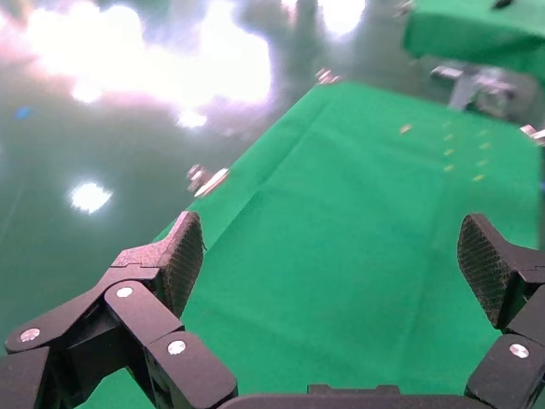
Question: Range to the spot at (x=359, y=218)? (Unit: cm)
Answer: Around 70.8 centimetres.

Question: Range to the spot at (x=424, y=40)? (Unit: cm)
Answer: Around 148.4 centimetres.

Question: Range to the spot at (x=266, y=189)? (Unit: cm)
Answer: Around 75.1 centimetres.

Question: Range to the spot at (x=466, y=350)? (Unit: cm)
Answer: Around 52.9 centimetres.

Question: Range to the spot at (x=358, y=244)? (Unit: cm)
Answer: Around 66.7 centimetres.

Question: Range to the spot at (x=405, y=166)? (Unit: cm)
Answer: Around 82.8 centimetres.

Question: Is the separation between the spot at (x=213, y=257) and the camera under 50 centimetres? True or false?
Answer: False.

